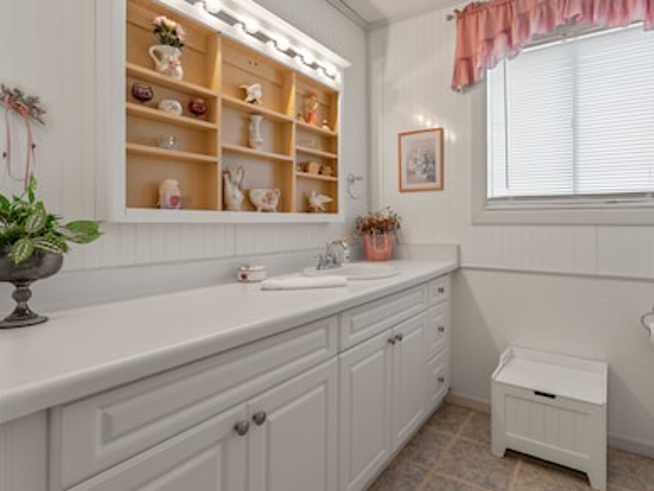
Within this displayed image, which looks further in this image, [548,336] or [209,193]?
[548,336]

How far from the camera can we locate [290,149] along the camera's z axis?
195cm

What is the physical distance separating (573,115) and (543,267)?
2.80 ft

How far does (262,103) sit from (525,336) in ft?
6.22

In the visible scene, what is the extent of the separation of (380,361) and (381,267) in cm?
67

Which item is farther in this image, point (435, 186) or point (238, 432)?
point (435, 186)

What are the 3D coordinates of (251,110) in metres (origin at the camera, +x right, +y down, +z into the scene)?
(-0.34, -0.64, 1.75)

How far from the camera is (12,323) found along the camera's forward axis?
3.52ft

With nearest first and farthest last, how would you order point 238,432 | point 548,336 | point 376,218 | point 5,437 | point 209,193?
point 5,437
point 238,432
point 209,193
point 548,336
point 376,218

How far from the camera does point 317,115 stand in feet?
7.04

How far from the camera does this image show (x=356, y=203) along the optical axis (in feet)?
8.22

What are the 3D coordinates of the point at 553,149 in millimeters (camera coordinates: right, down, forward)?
(1285, -547, 1905)

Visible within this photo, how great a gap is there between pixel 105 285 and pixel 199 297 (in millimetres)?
295

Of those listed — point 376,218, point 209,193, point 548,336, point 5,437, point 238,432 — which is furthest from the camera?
point 376,218

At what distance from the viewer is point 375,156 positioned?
2.57 meters

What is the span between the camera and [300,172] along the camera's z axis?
2070 millimetres

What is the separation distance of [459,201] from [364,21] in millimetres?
1421

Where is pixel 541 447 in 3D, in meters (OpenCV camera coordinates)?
(0.98, 0.90, 1.66)

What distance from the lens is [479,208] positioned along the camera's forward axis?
2135mm

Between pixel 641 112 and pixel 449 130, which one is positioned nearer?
pixel 641 112

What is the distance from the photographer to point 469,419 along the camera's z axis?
2118 millimetres

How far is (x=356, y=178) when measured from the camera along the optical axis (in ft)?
8.08

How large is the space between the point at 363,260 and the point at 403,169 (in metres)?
0.67
